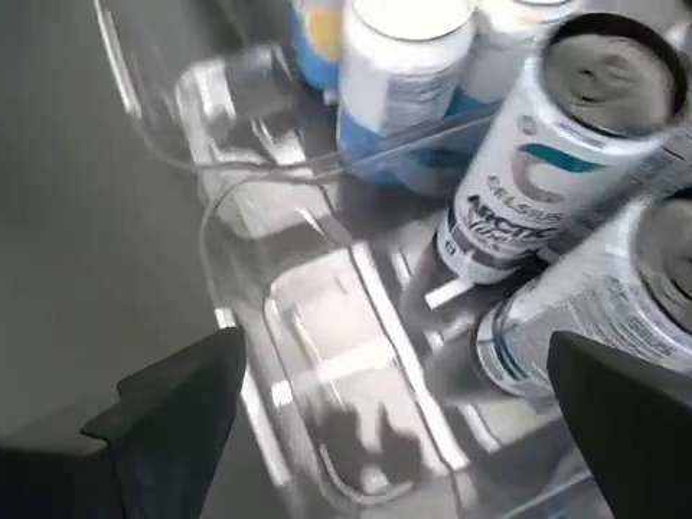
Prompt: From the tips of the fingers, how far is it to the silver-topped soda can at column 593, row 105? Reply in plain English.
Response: The separation between the fingertips and the silver-topped soda can at column 593, row 105 measures 117 millimeters.

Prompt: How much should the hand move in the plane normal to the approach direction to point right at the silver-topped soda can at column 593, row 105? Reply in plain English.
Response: The alignment correction needed for the silver-topped soda can at column 593, row 105 in the gripper frame is 74 millimeters to the right and 50 millimeters up.

